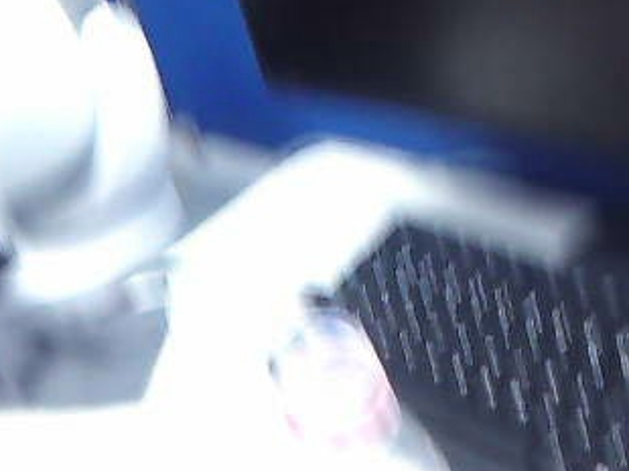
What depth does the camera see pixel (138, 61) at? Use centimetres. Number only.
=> 69.2
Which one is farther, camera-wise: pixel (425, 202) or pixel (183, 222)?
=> pixel (183, 222)
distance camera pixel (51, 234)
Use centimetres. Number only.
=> 76.0
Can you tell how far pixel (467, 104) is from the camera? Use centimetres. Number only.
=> 50.2
